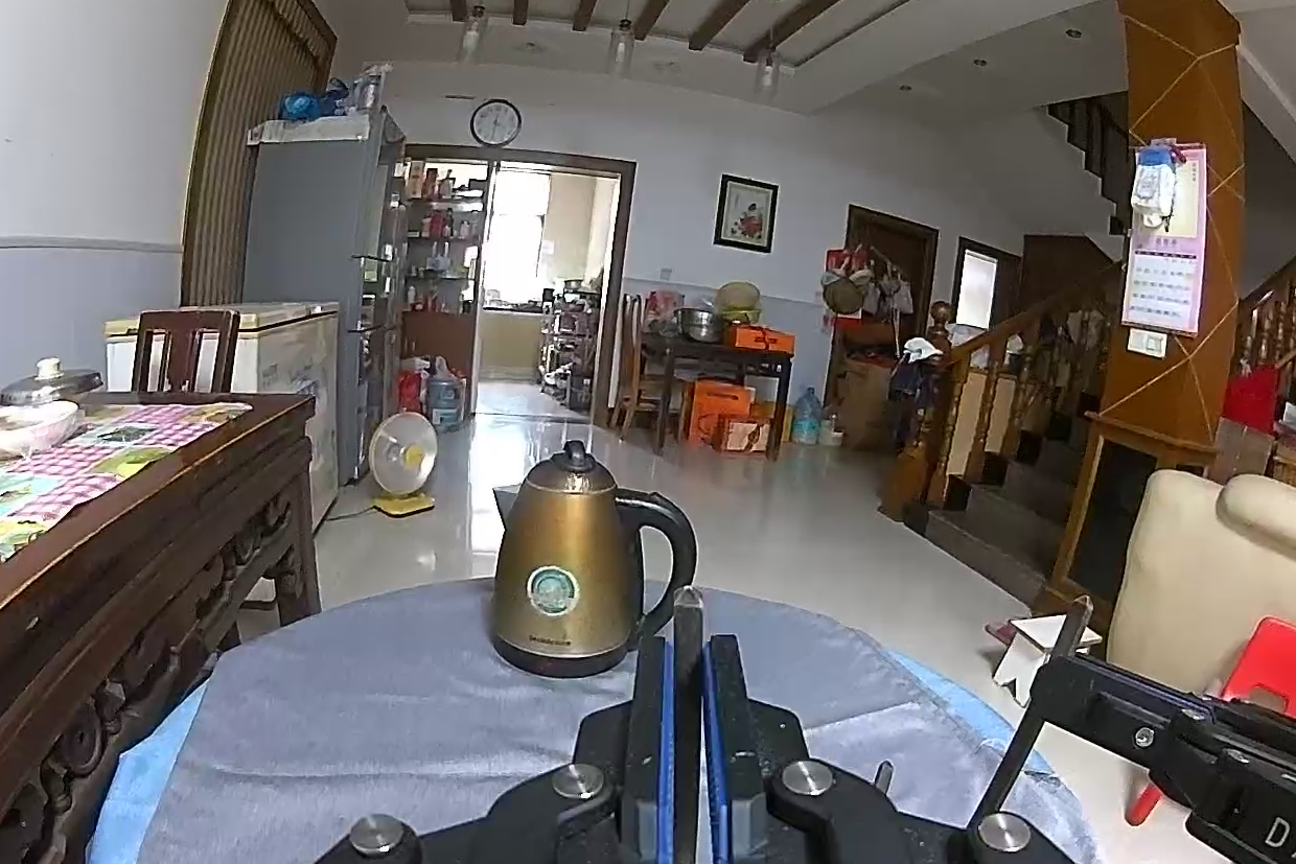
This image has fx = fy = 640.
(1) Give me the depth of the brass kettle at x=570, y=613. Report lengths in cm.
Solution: Somewhere near 62.5 cm.
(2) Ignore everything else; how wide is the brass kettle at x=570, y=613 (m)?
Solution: About 0.206 m, judging by the image.
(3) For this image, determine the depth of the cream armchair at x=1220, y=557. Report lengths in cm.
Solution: Its depth is about 131.6 cm.
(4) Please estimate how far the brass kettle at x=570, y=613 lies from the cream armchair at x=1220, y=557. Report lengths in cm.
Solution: approx 178.2 cm
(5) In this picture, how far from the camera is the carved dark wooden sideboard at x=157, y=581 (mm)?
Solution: It's roughly 447 mm from the lens.
